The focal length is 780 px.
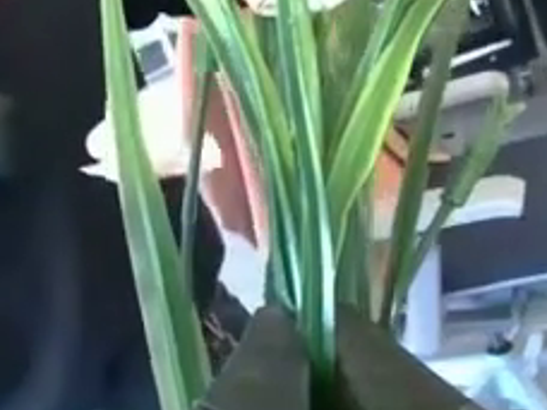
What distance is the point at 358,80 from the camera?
0.358 ft

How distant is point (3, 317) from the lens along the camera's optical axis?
578mm

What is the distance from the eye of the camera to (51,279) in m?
0.58

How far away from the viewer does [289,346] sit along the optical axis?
0.293ft

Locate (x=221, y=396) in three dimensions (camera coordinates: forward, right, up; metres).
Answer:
(0.076, -0.005, -0.019)

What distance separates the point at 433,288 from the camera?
1.33 metres

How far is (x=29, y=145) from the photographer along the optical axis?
1.783ft

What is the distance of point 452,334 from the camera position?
59.95 inches

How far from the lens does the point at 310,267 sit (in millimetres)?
105

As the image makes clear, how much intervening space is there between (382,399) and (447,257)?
1337 mm

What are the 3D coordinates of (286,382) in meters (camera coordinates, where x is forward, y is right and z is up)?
(0.079, 0.001, -0.018)

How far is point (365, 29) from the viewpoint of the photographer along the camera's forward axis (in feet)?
0.36

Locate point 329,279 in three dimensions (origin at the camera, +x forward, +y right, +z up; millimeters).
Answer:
(106, 7, -10)
